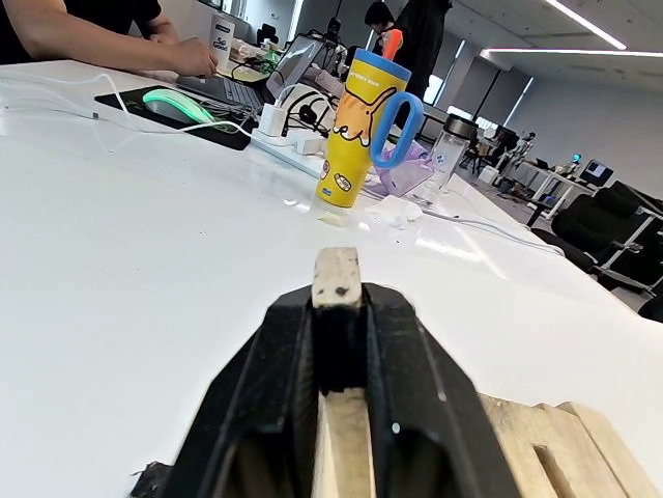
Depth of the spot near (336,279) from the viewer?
around 0.081 metres
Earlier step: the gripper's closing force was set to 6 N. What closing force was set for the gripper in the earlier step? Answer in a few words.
6 N
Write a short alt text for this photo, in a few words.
Gripper holding wood at an office desk
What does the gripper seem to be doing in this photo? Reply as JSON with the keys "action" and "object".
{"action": "holding", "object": "piece of wood"}
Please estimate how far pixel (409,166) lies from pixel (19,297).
around 0.597 metres
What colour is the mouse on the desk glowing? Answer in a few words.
Green
